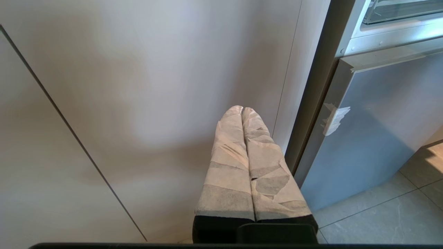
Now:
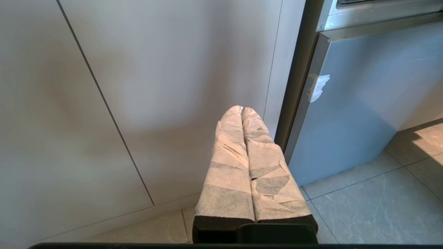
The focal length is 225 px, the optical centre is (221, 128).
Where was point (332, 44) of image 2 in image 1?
[356, 74]
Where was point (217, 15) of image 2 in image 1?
[218, 42]
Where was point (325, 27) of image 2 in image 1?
[346, 52]
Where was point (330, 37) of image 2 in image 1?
[353, 66]
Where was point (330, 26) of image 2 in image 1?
[351, 50]
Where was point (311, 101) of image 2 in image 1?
[327, 135]
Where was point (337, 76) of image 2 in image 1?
[359, 104]
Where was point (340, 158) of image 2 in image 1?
[351, 184]
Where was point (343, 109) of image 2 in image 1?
[361, 138]
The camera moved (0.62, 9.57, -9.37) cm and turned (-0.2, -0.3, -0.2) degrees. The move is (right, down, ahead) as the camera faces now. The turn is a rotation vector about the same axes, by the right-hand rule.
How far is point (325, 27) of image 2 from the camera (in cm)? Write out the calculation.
Same point in image 1: (346, 52)
Lens distortion: small
Without the rotation = (346, 52) rotated by (0.2, 0.3, 0.2) degrees = (348, 51)
Disparity in y = 51 - 27 = 24 px
Pixels from centre = 51 - 128 = -77 px
Depth = (focal length × move down - pixels from centre × move ahead) / disparity = (225 × 9.57 - (-77) × (-9.37)) / 24 = (2153.25 - 721.49) / 24 = 1431.76 / 24 = 59.7 cm
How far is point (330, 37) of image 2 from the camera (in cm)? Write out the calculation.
Same point in image 1: (353, 66)
Lens distortion: small
Without the rotation = (353, 66) rotated by (0.2, 0.3, 0.2) degrees = (355, 65)
Disparity in y = 65 - 37 = 28 px
Pixels from centre = 65 - 128 = -63 px
Depth = (focal length × move down - pixels from centre × move ahead) / disparity = (225 × 9.57 - (-63) × (-9.37)) / 28 = (2153.25 - 590.31) / 28 = 1562.94 / 28 = 55.8 cm
